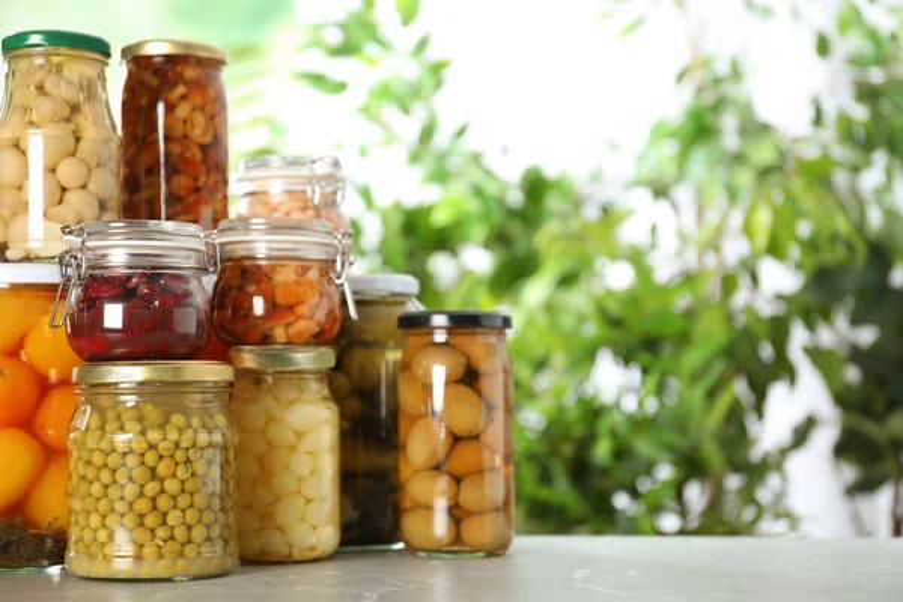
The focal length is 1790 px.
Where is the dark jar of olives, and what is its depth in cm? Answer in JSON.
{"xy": [372, 410], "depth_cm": 105.3}
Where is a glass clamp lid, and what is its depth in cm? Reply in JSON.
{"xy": [128, 252], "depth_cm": 93.2}
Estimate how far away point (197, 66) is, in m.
1.032
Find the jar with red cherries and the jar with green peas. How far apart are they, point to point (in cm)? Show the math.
Jar with red cherries: at (134, 291), depth ≈ 92.2 cm
Jar with green peas: at (152, 471), depth ≈ 90.0 cm
Difference across the image ≈ 9.2 cm
Depth difference = 92.2 - 90.0 = 2.2 cm
Total distance = √(difference across the image² + depth difference²) = √(9.2² + 2.2²) = 9.5 cm
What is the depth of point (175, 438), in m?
0.904
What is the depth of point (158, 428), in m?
0.905
